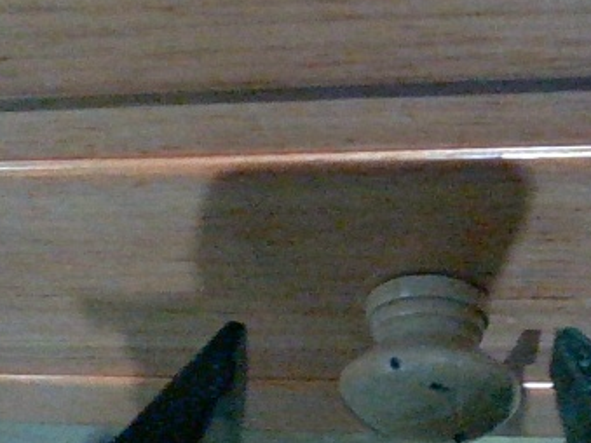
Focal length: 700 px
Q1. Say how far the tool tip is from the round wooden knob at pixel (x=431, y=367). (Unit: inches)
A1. 0.5 in

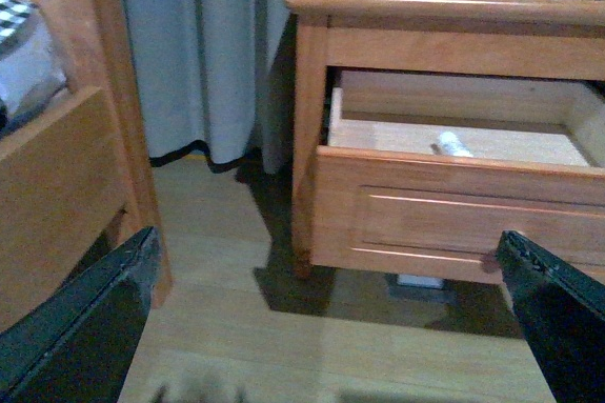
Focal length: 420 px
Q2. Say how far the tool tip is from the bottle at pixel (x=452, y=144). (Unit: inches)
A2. 17.6 in

